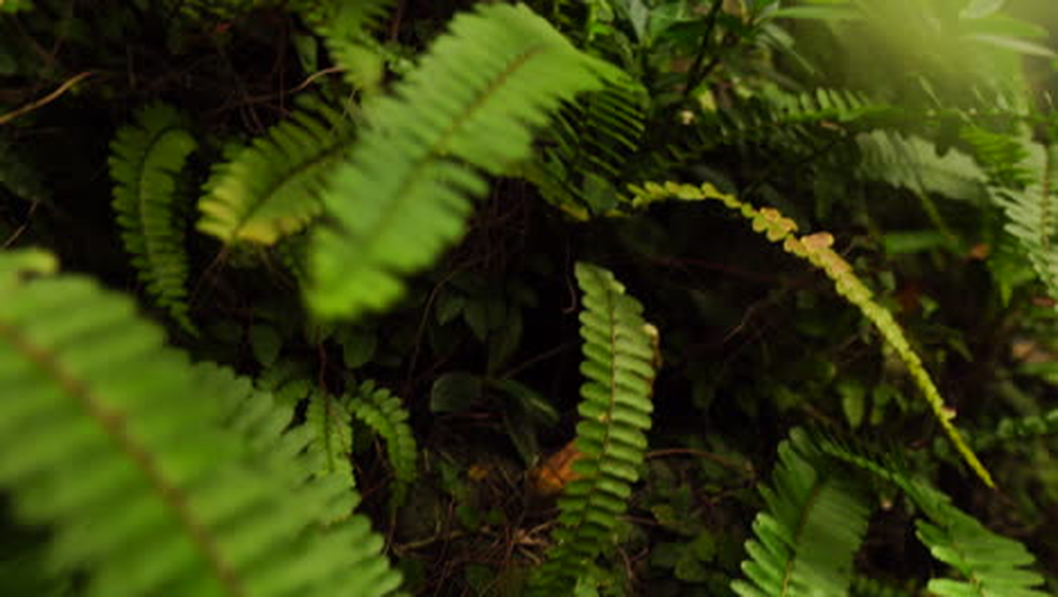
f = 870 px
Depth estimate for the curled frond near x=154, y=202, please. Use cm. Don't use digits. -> sixty-eight centimetres
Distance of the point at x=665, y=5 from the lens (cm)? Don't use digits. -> ninety-two centimetres
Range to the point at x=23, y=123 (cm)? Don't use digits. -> seventy-two centimetres
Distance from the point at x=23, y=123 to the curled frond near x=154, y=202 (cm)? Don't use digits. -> fifteen centimetres
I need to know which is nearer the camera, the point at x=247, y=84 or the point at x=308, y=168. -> the point at x=308, y=168
